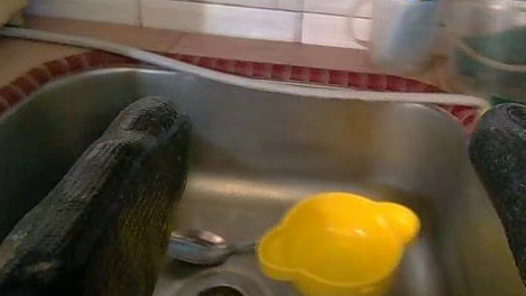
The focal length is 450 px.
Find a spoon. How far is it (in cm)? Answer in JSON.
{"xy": [197, 247], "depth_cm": 43.3}
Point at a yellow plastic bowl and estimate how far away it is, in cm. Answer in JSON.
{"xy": [339, 243], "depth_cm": 40.1}
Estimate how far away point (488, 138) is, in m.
0.10
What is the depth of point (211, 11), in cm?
51.2
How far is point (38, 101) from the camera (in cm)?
40.3
